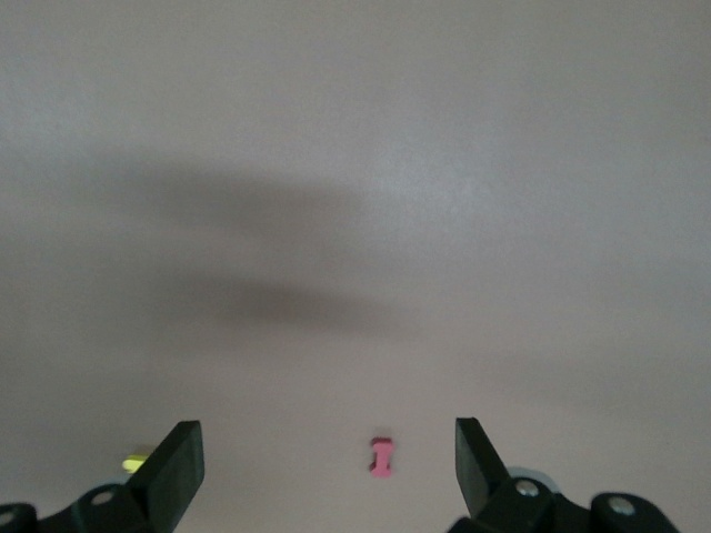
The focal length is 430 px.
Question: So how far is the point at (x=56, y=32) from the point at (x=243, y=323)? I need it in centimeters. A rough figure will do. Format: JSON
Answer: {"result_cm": 24}

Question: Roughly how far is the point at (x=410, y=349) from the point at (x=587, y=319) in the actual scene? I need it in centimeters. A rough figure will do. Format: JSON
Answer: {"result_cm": 14}

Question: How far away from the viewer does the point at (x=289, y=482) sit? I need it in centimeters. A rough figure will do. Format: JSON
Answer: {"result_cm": 36}

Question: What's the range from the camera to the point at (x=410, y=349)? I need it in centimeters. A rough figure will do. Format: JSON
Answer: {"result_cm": 34}

